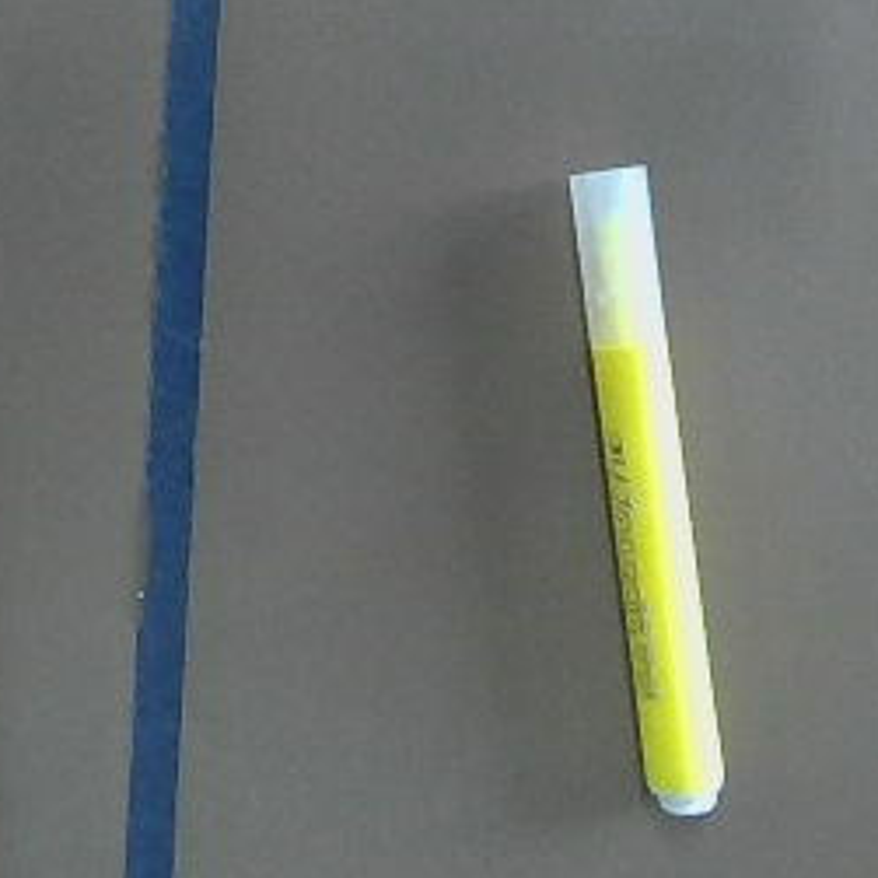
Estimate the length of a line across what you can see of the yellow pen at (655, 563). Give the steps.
Real size ≈ 13.3 cm
Edge pixels: (605, 173), (688, 811)
Size in the image = √((688 - 605)² + (811 - 173)²) = 643 px
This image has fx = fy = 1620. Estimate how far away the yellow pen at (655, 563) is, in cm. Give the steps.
Depth = focal length · real size / size in the image = 1620 · 13.3 / 643 = 33.5 cm
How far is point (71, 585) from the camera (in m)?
0.33
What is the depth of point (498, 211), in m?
0.34
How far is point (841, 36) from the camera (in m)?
0.34
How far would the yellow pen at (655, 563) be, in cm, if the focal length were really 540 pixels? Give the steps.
Depth = focal length · real size / size in the image = 540 · 13.3 / 643 = 11.2 cm
